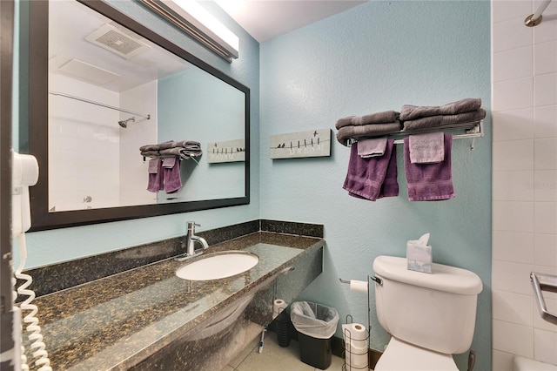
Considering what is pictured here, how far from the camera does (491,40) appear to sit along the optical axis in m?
1.14

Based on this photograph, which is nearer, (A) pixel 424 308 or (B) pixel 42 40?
(B) pixel 42 40

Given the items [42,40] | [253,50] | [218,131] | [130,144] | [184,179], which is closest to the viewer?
[42,40]

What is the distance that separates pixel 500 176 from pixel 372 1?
125 centimetres

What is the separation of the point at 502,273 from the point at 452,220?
31 cm

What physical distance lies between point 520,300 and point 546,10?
1340mm

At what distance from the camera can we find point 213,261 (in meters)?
1.23

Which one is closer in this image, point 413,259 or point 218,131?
point 413,259

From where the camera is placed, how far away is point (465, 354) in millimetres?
1199

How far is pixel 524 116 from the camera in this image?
1.08m

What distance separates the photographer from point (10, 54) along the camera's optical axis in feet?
0.77

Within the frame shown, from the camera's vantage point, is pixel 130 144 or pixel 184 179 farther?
pixel 184 179

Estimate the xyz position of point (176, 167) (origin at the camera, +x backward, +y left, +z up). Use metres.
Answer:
(-1.21, 0.54, 0.09)

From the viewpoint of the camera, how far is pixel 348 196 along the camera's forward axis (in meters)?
1.48

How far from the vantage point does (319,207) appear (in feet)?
5.18

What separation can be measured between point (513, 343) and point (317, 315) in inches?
39.1

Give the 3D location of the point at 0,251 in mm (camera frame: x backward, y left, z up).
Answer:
(-222, 270, -64)

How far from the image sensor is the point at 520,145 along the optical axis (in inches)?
42.5

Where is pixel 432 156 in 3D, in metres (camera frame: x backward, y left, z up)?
(-1.05, -0.70, 0.13)

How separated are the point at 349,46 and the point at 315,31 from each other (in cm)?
29

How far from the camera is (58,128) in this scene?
0.80 metres

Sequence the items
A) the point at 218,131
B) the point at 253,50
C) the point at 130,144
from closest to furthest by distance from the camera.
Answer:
the point at 130,144 < the point at 218,131 < the point at 253,50

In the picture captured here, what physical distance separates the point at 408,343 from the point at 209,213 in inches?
49.5
